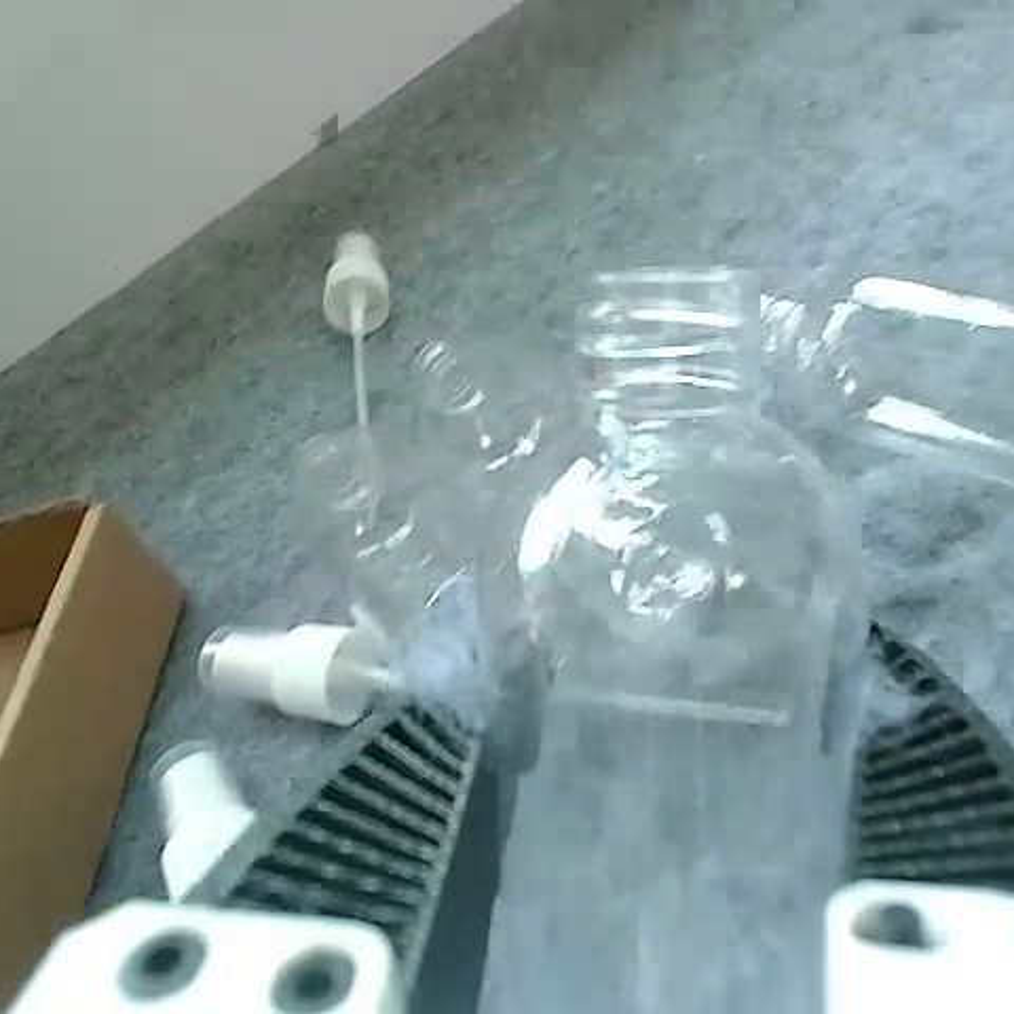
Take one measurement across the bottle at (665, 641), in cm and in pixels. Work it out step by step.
True size ≈ 3.7 cm
Edge pixels: (536, 632), (860, 655)
Size in the image = sqrt((860 - 536)^2 + (655 - 632)^2) = 325 px
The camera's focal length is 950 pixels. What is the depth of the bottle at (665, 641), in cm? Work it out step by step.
Depth = focal length * true size / size in the image = 950 * 3.7 / 325 = 10.8 cm
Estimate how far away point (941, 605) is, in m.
0.208
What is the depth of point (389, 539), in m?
0.273
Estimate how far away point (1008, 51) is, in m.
0.325
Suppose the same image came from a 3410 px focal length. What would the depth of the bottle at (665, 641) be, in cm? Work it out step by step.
Depth = focal length * true size / size in the image = 3410 * 3.7 / 325 = 38.8 cm
